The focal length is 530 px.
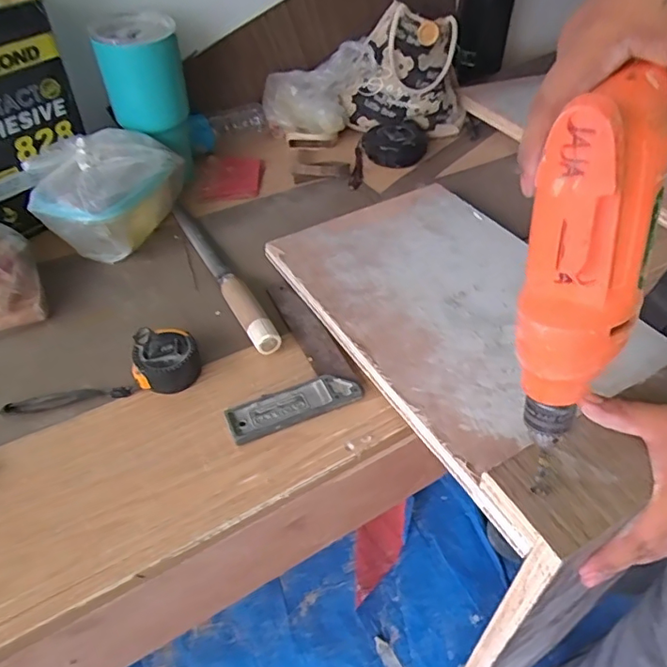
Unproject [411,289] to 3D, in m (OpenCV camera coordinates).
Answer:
(0.081, -0.046, 0.561)

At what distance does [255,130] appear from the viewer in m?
0.86

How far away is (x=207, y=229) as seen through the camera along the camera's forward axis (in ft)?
2.24

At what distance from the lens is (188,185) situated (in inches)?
29.73

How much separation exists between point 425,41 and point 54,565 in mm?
743

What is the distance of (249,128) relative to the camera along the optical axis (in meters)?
0.85

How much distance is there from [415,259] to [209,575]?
375 mm

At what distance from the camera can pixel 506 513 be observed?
0.38 m

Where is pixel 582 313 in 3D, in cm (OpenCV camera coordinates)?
(12.9, -1.0, 27.6)

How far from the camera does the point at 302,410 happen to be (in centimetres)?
48.0

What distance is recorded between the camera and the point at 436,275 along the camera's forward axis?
0.57 meters

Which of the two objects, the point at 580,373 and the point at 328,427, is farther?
the point at 328,427

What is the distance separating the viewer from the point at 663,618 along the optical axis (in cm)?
52.3

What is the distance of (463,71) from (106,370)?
78.4 cm

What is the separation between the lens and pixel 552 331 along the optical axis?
0.925 feet

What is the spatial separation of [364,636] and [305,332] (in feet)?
2.10

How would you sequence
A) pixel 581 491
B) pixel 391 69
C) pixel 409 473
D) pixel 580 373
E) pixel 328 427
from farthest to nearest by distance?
pixel 391 69 > pixel 409 473 > pixel 328 427 > pixel 581 491 > pixel 580 373

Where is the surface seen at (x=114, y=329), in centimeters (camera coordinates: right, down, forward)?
(-23.3, -0.4, 56.7)

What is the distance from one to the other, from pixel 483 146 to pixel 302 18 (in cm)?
33.9

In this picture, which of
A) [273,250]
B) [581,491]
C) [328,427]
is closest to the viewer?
[581,491]

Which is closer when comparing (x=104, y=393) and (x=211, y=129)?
(x=104, y=393)

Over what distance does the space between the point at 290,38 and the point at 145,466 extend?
0.69 meters

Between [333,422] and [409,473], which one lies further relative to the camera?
[409,473]
